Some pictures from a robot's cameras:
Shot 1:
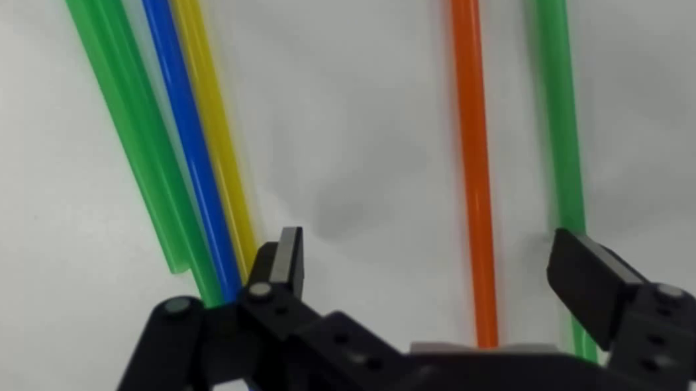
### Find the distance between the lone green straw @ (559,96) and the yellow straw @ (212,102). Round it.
I'd say 4 inches.

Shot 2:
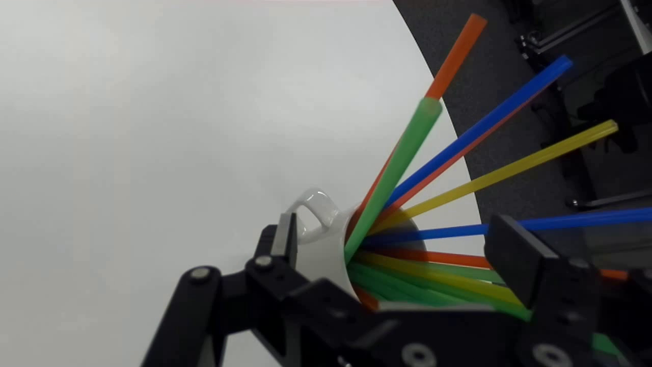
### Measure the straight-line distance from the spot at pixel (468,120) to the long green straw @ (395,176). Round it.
Around 86 inches, point to point.

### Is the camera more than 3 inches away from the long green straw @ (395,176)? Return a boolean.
true

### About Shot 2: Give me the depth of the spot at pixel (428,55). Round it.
The depth is 82 inches.

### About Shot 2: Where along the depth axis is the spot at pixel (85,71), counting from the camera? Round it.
11 inches, roughly.

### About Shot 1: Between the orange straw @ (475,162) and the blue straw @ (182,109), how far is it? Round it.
The distance is about 4 inches.

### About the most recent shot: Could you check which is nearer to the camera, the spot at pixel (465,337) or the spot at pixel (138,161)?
the spot at pixel (465,337)

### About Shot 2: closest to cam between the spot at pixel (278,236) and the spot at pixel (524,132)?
It's the spot at pixel (278,236).

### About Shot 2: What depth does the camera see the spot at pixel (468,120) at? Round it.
Roughly 84 inches.

